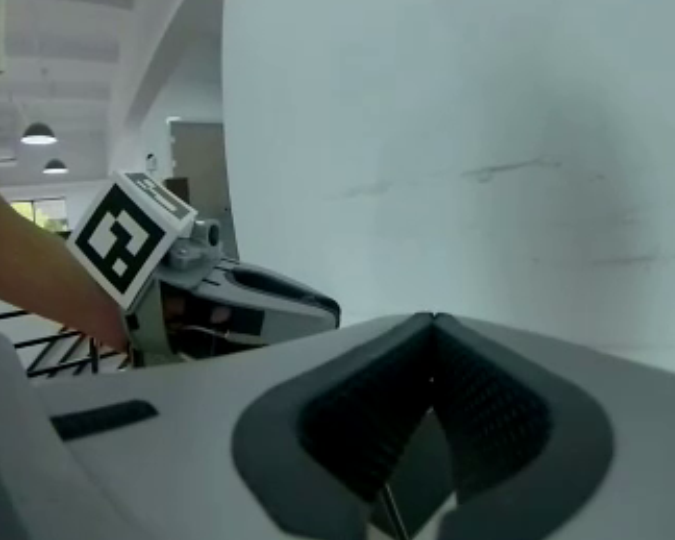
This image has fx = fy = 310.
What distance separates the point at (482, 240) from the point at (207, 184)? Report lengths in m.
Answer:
4.894
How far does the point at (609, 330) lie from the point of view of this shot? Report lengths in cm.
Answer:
35.4
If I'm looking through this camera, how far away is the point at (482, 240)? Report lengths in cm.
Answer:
46.6
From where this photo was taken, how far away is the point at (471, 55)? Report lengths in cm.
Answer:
37.4
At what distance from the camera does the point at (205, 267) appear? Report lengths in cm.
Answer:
26.5
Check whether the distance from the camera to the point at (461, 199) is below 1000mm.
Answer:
yes
